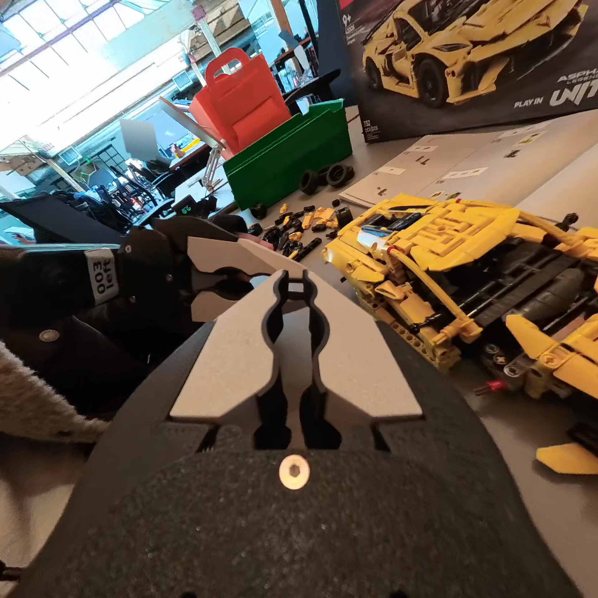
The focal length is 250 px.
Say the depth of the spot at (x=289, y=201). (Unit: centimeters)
About 55.0 centimeters from the camera.

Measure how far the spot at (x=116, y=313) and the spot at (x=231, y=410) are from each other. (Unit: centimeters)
It's about 30.8 centimeters.

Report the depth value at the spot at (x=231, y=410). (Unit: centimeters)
Depth: 6.5 centimeters.

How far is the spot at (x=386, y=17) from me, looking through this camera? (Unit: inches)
Estimated at 15.1 inches.

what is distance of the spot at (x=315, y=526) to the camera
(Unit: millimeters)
The camera is 43 millimeters from the spot at (x=315, y=526).

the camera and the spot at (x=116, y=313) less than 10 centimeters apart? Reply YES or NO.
NO

